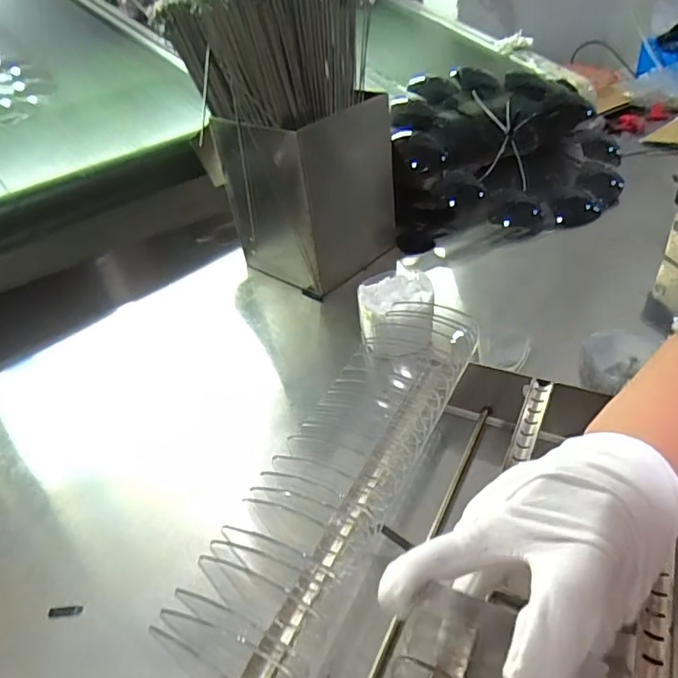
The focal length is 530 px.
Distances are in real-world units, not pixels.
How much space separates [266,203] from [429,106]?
14.13 inches

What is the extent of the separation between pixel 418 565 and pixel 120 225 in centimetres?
75.2

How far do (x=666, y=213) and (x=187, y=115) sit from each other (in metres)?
0.696

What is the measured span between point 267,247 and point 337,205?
0.121 metres

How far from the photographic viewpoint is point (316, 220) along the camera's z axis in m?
0.593

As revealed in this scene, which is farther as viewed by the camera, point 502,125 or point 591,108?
point 591,108

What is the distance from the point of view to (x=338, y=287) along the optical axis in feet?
2.182

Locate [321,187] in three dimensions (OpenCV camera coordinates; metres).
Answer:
(-0.020, -0.167, 0.581)

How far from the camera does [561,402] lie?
42.3 centimetres

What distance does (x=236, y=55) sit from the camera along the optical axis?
51.6 centimetres

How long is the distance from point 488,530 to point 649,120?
3.564 feet

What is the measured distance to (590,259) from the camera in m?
0.687

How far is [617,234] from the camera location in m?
0.704

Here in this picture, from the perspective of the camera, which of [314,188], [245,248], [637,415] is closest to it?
[637,415]

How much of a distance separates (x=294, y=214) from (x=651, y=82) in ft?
3.096

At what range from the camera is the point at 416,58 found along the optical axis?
3.425 feet

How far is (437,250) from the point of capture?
71.5 cm

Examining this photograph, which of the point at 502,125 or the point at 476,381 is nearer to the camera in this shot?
the point at 476,381

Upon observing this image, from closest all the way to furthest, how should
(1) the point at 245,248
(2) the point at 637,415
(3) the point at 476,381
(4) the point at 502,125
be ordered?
(2) the point at 637,415, (3) the point at 476,381, (1) the point at 245,248, (4) the point at 502,125

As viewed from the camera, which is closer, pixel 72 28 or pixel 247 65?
pixel 247 65

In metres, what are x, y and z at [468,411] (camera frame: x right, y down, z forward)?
(0.116, 0.065, 0.473)

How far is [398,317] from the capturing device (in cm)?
52.8

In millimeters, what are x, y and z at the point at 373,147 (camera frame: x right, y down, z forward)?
(42, -232, 637)
